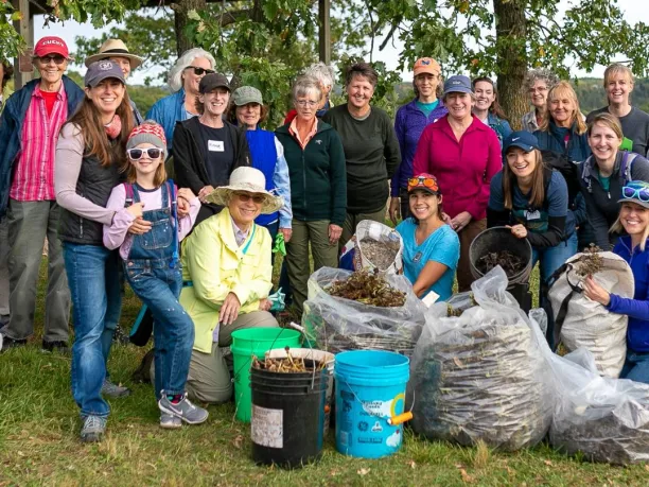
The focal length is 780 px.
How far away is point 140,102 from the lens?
23734mm

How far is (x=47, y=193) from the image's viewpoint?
5.15 metres

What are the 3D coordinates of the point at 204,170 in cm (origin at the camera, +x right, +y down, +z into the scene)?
(-74, -45, 479)

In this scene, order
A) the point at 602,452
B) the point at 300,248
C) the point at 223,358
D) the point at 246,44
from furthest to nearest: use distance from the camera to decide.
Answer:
the point at 246,44 > the point at 300,248 > the point at 223,358 > the point at 602,452

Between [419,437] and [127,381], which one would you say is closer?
[419,437]

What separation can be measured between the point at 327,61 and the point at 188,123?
9.52 feet

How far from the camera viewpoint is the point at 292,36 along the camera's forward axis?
7543 millimetres

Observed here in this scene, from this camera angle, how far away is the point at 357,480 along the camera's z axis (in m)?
3.34

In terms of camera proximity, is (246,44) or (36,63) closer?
(36,63)

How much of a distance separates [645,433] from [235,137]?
2.87 m

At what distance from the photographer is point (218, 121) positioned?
4.88 meters

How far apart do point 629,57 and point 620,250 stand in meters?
9.61

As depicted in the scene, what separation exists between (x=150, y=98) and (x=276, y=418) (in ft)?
80.1

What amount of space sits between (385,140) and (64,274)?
2.45 meters

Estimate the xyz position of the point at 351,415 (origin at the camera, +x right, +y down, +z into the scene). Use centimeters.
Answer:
(13, 80, 365)

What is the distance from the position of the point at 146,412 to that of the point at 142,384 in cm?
49

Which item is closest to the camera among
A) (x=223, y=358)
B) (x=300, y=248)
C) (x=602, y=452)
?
(x=602, y=452)

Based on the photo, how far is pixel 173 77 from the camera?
217 inches

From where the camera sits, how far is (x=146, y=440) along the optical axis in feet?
12.5

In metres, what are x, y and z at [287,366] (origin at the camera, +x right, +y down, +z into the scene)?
(-0.17, 0.57, 3.66)

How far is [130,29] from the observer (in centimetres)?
2191

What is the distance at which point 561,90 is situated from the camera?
17.3 feet

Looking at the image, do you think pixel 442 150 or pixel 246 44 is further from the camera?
pixel 246 44
